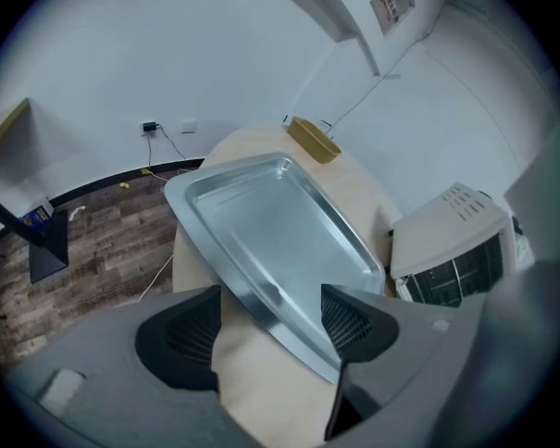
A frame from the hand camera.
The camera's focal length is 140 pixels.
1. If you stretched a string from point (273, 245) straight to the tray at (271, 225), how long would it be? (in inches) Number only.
1.1
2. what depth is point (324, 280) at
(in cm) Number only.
17.9
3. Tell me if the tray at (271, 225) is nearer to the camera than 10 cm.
No
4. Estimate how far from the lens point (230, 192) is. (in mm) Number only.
168
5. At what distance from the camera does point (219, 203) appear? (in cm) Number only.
15.3
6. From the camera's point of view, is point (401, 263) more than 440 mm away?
No
